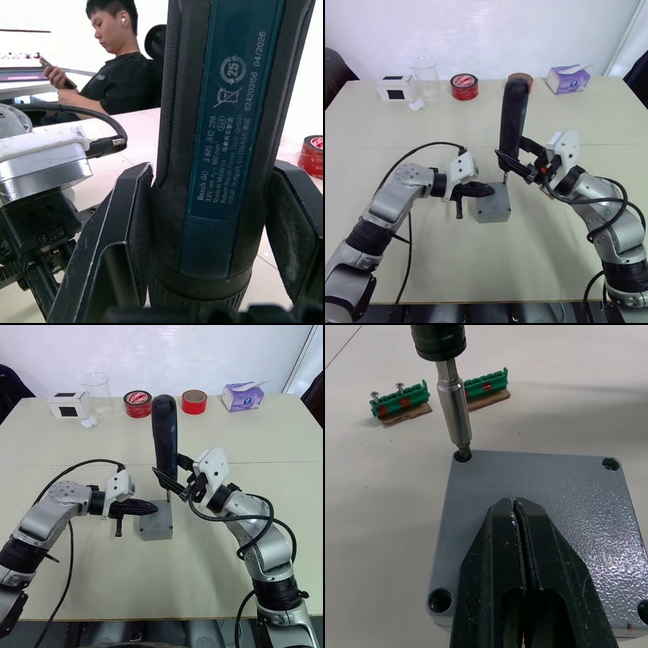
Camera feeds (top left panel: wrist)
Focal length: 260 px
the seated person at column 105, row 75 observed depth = 95.2 cm
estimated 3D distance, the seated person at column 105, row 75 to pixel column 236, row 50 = 96.2 cm
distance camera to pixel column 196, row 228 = 7.5 cm
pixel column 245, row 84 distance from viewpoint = 6.1 cm
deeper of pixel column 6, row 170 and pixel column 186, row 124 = pixel column 6, row 170
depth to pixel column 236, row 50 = 5.9 cm
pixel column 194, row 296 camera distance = 8.5 cm
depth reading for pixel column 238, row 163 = 6.7 cm
